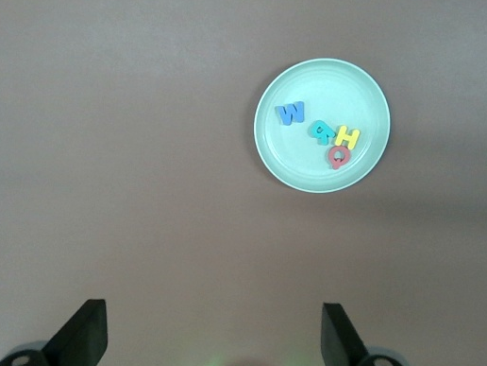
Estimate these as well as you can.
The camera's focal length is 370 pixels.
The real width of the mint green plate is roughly 8 inches.
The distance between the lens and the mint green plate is 22 inches.
